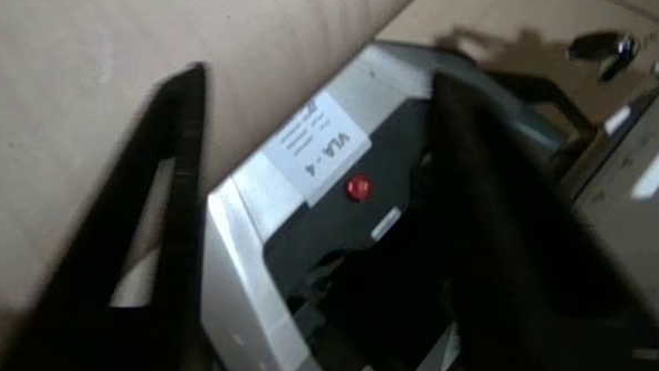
Could you figure out which of pixel (322,325) and pixel (15,249) is farther away?
Answer: Pixel (322,325)
Could you figure out which of pixel (251,208) and pixel (55,217) is farther away?
Answer: Pixel (251,208)
Could you figure out which of pixel (69,152) and pixel (381,127) is farther away?
Answer: Pixel (381,127)
From this vantage point, how far off is pixel (16,155) in centimeters? Write numbers in words.
Answer: Twenty-one centimetres
If you stretched a string from pixel (322,325) straight to pixel (55,217), how long would it be in centimeters? Write numbers in words.
Answer: Fifty-nine centimetres
